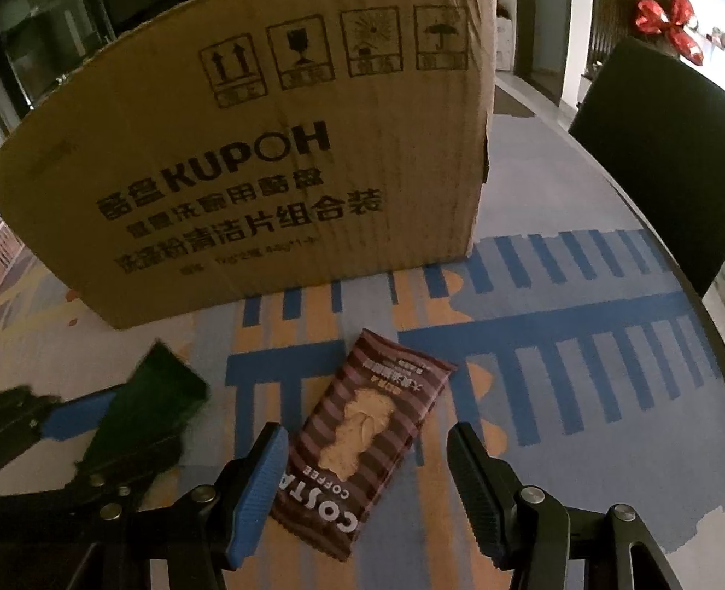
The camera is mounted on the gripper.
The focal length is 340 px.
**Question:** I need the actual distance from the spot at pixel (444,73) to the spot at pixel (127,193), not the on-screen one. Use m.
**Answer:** 0.126 m

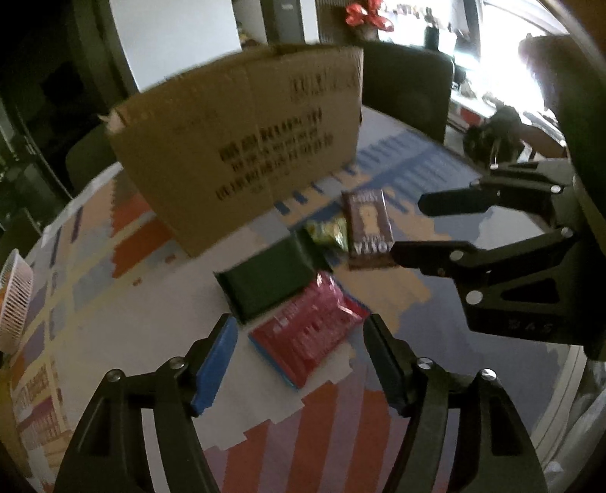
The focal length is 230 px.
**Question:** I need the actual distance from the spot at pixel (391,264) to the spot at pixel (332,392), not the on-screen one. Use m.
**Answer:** 0.117 m

